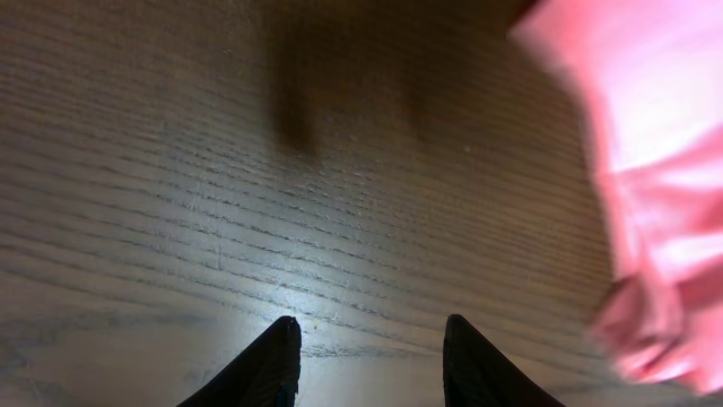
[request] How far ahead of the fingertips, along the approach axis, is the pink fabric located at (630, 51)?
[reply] approximately 9 cm
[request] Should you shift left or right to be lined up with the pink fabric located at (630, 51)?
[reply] right
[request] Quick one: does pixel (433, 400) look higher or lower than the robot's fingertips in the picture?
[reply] lower
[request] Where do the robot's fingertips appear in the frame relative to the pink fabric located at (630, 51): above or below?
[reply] below
